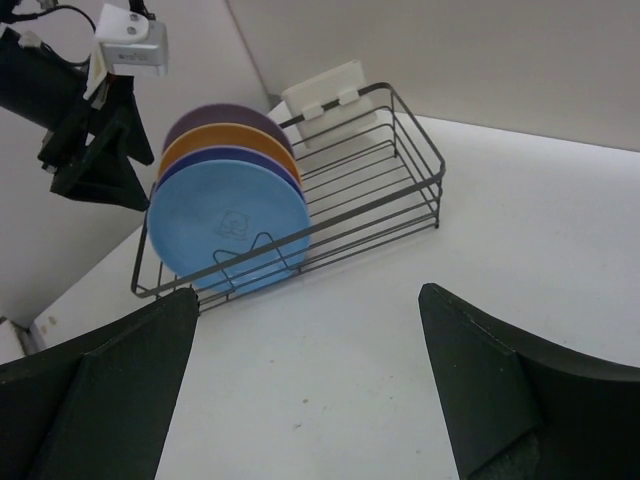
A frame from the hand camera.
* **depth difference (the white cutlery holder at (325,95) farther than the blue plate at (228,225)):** 11.4 centimeters
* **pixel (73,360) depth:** 8.0 centimeters
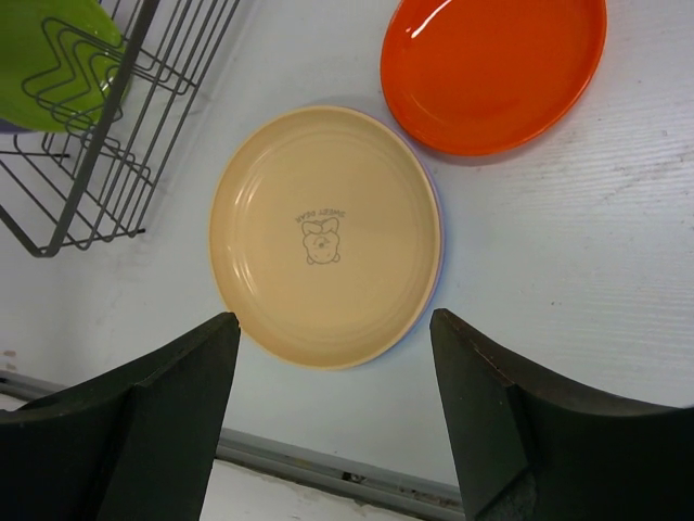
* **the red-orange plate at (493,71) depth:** 29.8 centimeters
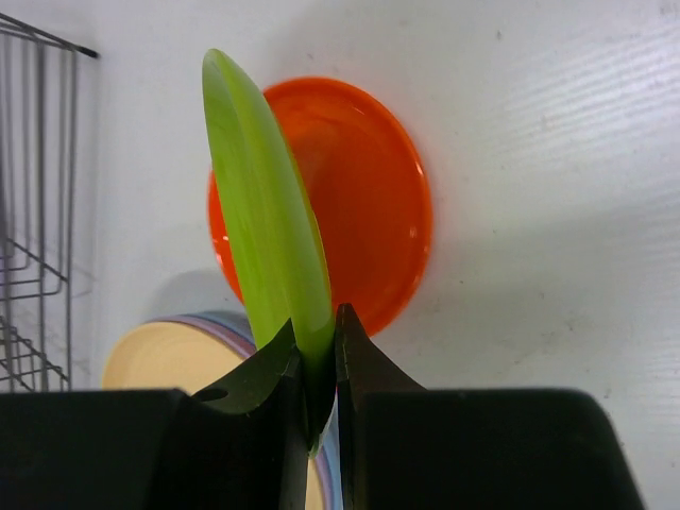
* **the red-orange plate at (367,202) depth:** 22.2 centimeters
